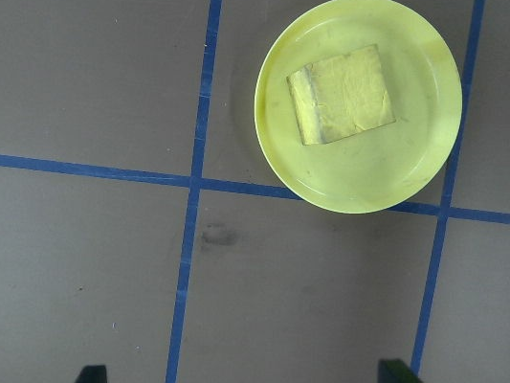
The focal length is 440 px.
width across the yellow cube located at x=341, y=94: 7.2 centimetres.
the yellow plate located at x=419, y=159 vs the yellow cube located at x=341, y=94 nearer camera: The yellow cube.
